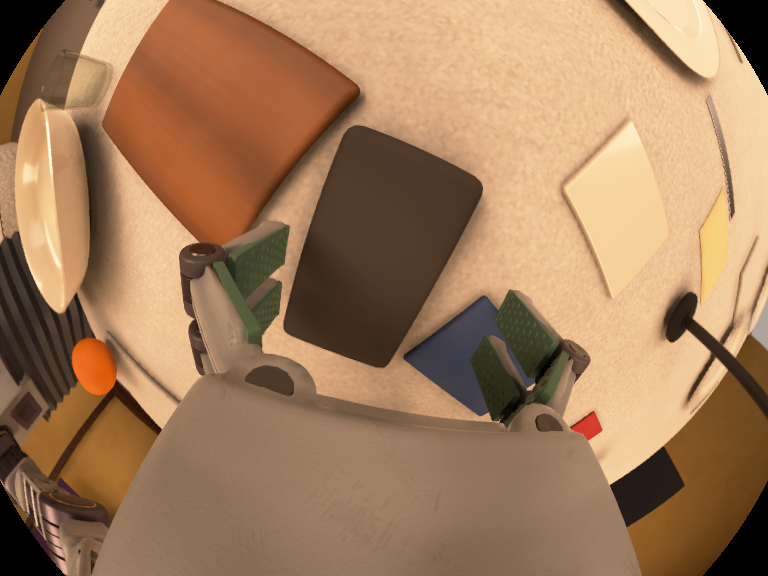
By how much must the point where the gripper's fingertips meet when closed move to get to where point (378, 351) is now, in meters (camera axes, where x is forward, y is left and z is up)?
(0.037, 0.007, -0.034)

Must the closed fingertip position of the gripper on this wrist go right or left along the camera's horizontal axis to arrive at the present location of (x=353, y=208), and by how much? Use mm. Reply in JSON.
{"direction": "left", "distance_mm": 19}

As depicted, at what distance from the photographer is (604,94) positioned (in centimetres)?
10.0

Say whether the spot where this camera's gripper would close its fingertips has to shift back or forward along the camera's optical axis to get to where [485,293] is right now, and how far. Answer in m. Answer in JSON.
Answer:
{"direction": "forward", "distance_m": 0.045}

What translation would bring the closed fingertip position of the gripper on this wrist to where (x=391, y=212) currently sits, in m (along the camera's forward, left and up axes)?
(-0.002, 0.000, 0.045)

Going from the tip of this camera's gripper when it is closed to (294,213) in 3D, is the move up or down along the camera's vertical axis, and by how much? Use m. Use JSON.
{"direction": "up", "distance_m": 0.055}

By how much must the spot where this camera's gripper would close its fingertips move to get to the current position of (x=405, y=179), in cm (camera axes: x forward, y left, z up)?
(-1.0, -0.7, 6.0)

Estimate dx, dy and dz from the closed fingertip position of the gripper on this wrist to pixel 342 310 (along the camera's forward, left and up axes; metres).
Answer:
(0.024, 0.029, -0.006)

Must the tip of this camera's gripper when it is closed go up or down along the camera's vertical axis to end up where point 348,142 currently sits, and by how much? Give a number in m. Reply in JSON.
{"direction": "up", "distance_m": 0.078}

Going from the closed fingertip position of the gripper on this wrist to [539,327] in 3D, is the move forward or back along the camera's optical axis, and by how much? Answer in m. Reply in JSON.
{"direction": "back", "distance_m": 0.035}

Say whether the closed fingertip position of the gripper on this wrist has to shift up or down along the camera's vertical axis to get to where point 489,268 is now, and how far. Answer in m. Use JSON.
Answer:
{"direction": "up", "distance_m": 0.020}

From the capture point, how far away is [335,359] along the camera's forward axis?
206 millimetres

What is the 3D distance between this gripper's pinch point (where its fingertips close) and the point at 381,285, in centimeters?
1.9

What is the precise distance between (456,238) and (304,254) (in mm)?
84

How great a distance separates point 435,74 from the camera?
0.371 feet

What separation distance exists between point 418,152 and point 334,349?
0.129m

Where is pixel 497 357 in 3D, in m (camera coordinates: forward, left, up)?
(0.119, -0.057, -0.035)

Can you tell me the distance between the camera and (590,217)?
5.43 inches

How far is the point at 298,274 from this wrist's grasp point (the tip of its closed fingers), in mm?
58

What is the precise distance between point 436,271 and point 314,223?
0.233ft
